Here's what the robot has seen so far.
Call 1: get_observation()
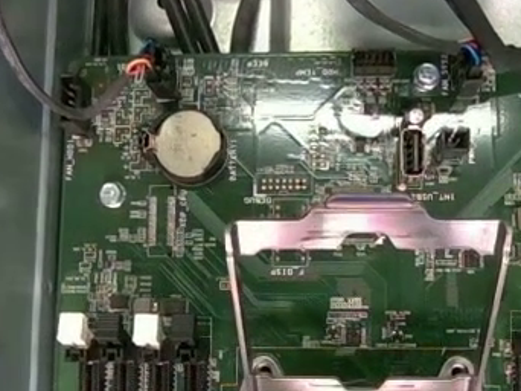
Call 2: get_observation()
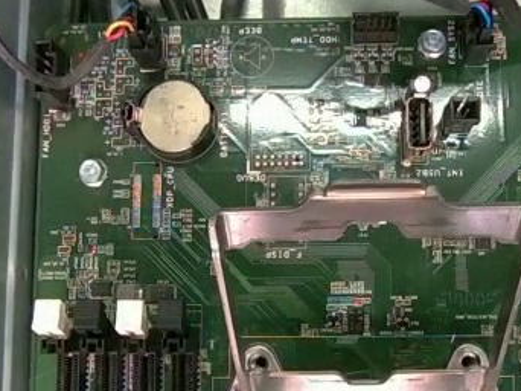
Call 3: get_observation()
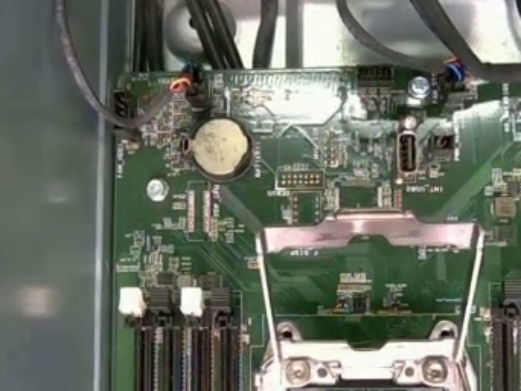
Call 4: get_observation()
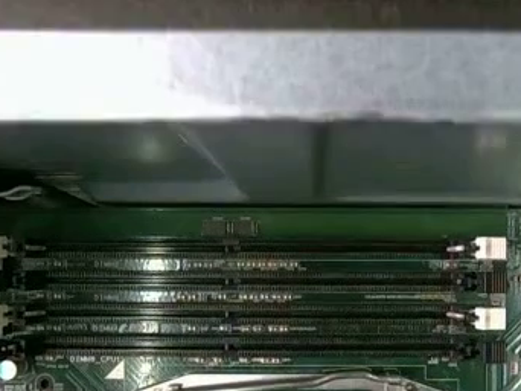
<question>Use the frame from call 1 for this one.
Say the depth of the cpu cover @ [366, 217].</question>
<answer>About 12.7 centimeters.</answer>
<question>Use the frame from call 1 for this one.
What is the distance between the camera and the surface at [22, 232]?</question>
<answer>About 17.4 centimeters.</answer>
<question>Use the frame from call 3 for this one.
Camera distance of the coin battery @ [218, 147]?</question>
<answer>About 21.8 centimeters.</answer>
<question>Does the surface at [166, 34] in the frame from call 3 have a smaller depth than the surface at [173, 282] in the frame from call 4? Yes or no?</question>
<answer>No.</answer>
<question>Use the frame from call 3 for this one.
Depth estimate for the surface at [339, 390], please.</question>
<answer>About 19.8 centimeters.</answer>
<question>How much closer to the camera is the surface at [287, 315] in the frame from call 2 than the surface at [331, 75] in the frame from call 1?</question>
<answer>2.7 centimeters.</answer>
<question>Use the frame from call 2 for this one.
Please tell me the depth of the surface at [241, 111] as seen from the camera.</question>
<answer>About 17.3 centimeters.</answer>
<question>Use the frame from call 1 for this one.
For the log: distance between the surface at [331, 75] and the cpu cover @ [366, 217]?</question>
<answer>About 7.3 centimeters.</answer>
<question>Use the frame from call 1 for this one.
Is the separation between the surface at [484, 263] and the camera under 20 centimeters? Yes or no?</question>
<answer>Yes.</answer>
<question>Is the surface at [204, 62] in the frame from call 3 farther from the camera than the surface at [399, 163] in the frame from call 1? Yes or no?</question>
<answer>Yes.</answer>
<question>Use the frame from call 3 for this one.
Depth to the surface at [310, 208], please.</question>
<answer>About 21.5 centimeters.</answer>
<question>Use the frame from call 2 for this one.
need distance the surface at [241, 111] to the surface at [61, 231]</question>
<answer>About 6.0 centimeters.</answer>
